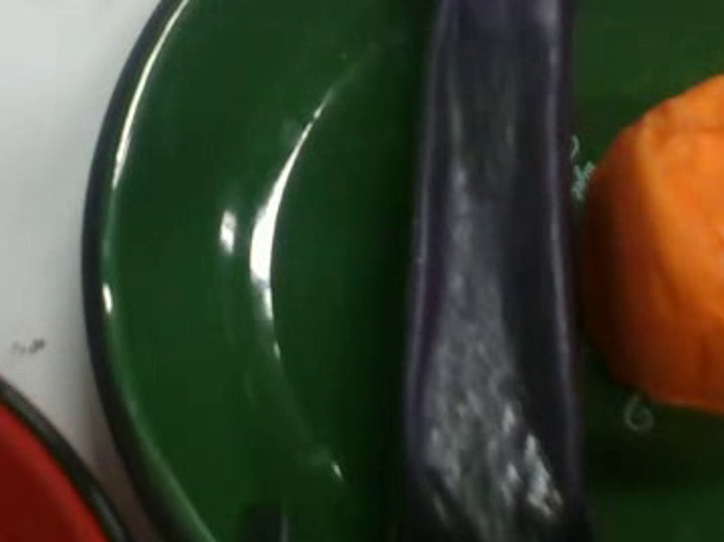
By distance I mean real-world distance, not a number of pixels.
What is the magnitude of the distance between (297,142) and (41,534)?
0.366 ft

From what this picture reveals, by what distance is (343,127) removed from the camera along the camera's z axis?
29.6 cm

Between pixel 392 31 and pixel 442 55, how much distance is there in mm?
42

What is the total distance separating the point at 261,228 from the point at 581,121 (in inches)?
3.15

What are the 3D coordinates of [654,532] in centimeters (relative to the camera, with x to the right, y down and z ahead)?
(6.1, 5.4, 25.2)

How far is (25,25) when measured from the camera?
1.054ft

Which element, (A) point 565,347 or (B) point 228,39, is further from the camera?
(B) point 228,39

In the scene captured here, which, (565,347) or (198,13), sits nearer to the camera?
(565,347)

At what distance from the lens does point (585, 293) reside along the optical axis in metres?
0.263

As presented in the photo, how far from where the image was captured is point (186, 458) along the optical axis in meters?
0.248

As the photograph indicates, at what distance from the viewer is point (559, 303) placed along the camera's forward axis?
0.798ft

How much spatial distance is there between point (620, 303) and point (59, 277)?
0.133 metres

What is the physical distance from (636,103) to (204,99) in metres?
0.102

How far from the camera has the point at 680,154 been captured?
231mm

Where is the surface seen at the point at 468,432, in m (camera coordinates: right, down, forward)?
(0.020, 0.031, 0.232)

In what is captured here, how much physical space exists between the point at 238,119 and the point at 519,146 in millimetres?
74

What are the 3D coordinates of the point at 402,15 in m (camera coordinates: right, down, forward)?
(0.010, -0.063, 0.304)

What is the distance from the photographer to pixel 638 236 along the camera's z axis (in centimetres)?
23.3

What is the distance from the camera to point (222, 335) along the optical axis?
27.1 centimetres

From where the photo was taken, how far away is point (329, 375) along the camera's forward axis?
271 mm

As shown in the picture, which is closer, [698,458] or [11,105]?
[698,458]
